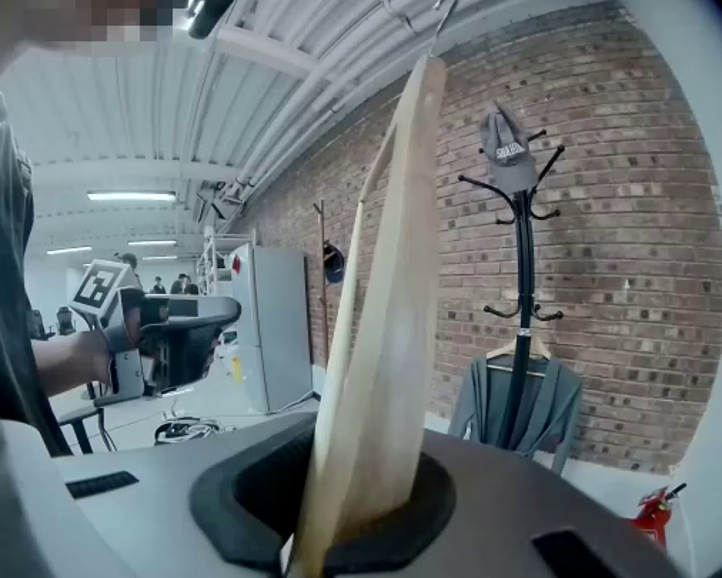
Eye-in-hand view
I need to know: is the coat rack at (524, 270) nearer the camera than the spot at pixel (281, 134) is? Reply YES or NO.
YES
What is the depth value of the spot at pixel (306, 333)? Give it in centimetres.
Approximately 201 centimetres.
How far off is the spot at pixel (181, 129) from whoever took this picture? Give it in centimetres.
The spot at pixel (181, 129) sits about 156 centimetres away.
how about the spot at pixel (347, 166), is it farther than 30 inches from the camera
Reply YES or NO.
YES
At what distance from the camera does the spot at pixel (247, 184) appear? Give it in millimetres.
2448 millimetres, roughly.
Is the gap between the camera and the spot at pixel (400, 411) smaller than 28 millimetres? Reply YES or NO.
NO
